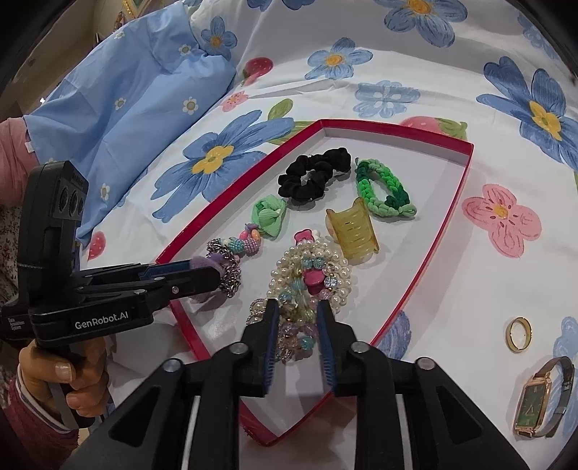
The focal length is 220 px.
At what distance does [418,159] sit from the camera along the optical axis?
0.646 feet

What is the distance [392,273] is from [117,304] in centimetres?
16.5

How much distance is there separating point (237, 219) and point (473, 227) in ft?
0.74

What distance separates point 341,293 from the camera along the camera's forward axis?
13.5 centimetres

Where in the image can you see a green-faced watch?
(535, 401)

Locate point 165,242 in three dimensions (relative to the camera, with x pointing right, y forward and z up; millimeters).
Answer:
(-162, 249, 8)

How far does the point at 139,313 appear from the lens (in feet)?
0.30

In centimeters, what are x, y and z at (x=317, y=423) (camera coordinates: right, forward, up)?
(1.4, 9.7, -9.9)

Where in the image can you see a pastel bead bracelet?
(296, 336)

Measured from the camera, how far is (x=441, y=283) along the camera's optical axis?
122 millimetres

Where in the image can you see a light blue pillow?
[119,90]

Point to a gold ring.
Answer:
(518,334)

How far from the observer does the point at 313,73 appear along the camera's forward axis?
35.3cm

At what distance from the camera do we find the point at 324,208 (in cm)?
20.2

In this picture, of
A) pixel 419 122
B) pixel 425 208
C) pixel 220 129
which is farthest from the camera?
pixel 220 129

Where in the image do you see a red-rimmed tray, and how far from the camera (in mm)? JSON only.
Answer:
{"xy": [421, 208], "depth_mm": 162}

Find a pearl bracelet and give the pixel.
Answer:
(318, 275)

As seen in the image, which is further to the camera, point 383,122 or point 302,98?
point 302,98

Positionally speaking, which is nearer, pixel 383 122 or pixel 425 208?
pixel 425 208

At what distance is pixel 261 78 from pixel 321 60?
0.563ft

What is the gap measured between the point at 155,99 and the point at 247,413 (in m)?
0.69

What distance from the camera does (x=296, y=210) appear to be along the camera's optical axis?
8.35 inches

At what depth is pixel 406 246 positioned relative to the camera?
0.487ft
